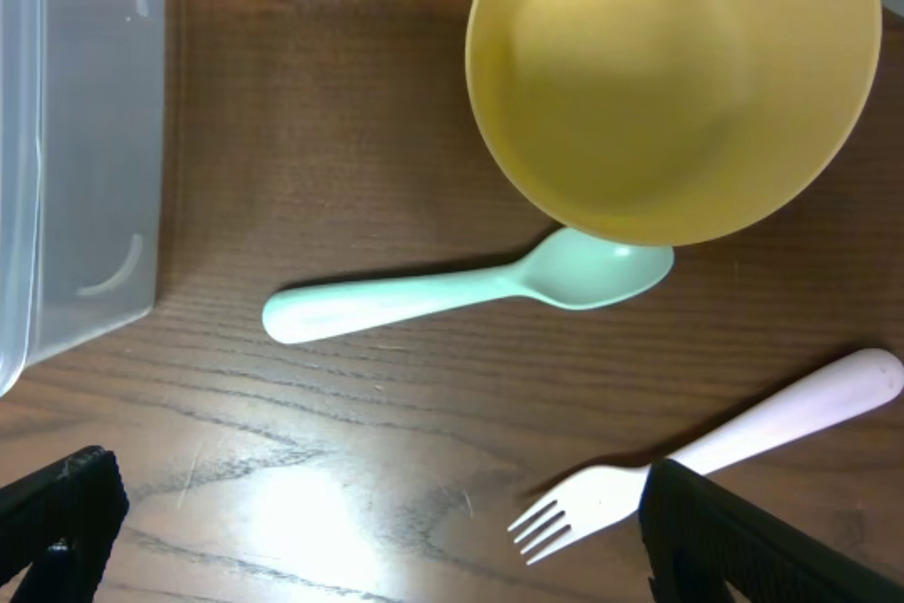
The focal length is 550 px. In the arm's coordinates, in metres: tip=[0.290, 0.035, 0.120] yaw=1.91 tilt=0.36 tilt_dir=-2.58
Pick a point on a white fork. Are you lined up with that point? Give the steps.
White fork: pixel (856, 384)
Spot straight below the gripper: (401, 359)
Offset right in the picture ≈ 0.173 m
Offset up in the picture ≈ -0.004 m
Picture right, in the arm's axes = (cos(yaw), sin(yaw)) = (cos(1.91), sin(1.91)) = (-0.333, 0.943)
Picture up, in the arm's axes = (-sin(yaw), cos(yaw)) = (-0.943, -0.333)
Move = offset right × picture right + offset up × picture up = 0.173 × (-0.333, 0.943) + (-0.004) × (-0.943, -0.333) = (-0.054, 0.164) m
Target = tip + move = (0.290, 0.035) + (-0.054, 0.164) = (0.236, 0.199) m
Length of the move = √((-0.054)² + 0.164²) = 0.173 m
Lined up (within 0.02 m)? 0.173 ≥ 0.02, so no
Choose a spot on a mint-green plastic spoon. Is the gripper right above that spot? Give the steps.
Mint-green plastic spoon: pixel (581, 273)
Spot straight below the gripper: (401, 359)
Offset right in the picture ≈ 0.069 m
Offset up in the picture ≈ 0.037 m
Picture right, in the arm's axes = (cos(yaw), sin(yaw)) = (cos(1.91), sin(1.91)) = (-0.333, 0.943)
Picture up, in the arm's axes = (-sin(yaw), cos(yaw)) = (-0.943, -0.333)
Move = offset right × picture right + offset up × picture up = 0.069 × (-0.333, 0.943) + 0.037 × (-0.943, -0.333) = (-0.058, 0.053) m
Target = tip + move = (0.290, 0.035) + (-0.058, 0.053) = (0.232, 0.088) m
Length of the move = √((-0.058)² + 0.053²) = 0.079 m
Lined up (within 0.02 m)? 0.079 ≥ 0.02, so no
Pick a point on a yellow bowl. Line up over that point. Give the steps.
Yellow bowl: pixel (667, 109)
Spot straight below the gripper: (401, 359)
Offset right in the picture ≈ 0.100 m
Offset up in the picture ≈ 0.099 m
Picture right, in the arm's axes = (cos(yaw), sin(yaw)) = (cos(1.91), sin(1.91)) = (-0.333, 0.943)
Picture up, in the arm's axes = (-sin(yaw), cos(yaw)) = (-0.943, -0.333)
Move = offset right × picture right + offset up × picture up = 0.100 × (-0.333, 0.943) + 0.099 × (-0.943, -0.333) = (-0.127, 0.061) m
Target = tip + move = (0.290, 0.035) + (-0.127, 0.061) = (0.163, 0.096) m
Length of the move = √((-0.127)² + 0.061²) = 0.141 m
Lined up to begin with (within 0.02 m)? 0.141 ≥ 0.02, so no
